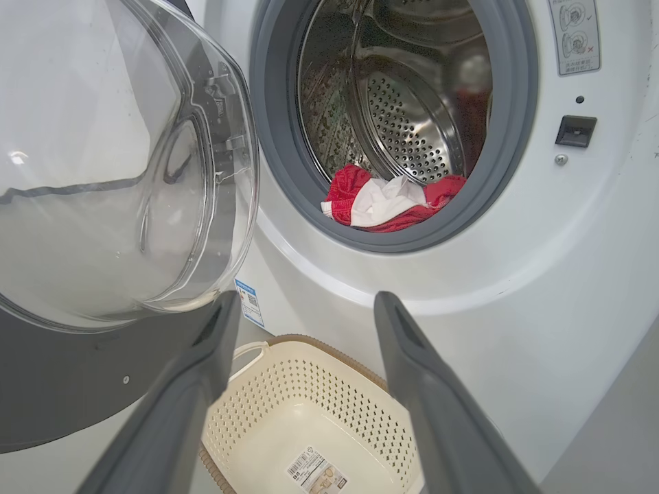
Operator: In this picture, how far from the camera is the spot at (231, 37)? Roughly is fine.
Robot: The depth is 44 cm.
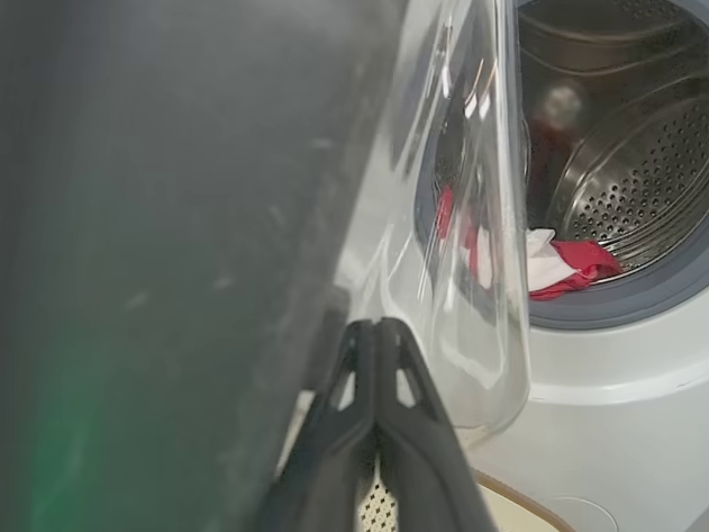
Operator: In this picture, how far from the camera is the spot at (641, 75)? Roughly is fine.
Robot: The depth is 73 cm.
